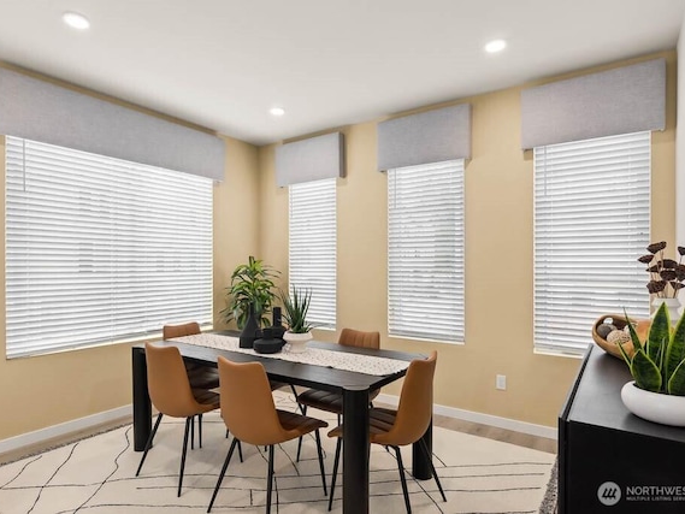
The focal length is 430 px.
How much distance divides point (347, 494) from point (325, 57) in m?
2.69

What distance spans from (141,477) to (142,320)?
1.62 meters

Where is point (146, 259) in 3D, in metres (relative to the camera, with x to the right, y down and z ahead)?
(-1.83, 0.02, 3.98)

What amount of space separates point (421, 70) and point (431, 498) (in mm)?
2860

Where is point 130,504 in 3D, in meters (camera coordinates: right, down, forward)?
(-1.16, 1.36, 2.34)

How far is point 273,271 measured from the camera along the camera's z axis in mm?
5031

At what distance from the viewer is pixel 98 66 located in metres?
3.09

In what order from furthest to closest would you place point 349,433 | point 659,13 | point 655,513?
point 659,13 > point 349,433 > point 655,513

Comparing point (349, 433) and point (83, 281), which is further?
point (83, 281)

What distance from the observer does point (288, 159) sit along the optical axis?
4.80 meters

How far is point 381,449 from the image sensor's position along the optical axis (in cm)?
309

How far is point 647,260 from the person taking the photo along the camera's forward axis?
1845 mm

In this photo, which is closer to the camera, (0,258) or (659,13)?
(659,13)

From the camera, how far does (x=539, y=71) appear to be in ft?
10.6

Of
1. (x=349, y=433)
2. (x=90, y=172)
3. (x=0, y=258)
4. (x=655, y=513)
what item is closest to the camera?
(x=655, y=513)

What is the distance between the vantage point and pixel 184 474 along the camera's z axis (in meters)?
2.69

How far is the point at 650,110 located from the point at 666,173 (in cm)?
44

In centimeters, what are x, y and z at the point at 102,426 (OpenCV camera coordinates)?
(-197, 140, 350)

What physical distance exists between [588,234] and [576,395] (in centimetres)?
220

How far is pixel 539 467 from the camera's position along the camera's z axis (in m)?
2.84

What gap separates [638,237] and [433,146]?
1691 millimetres

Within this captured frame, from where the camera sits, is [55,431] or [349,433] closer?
[349,433]

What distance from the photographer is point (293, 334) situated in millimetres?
2828
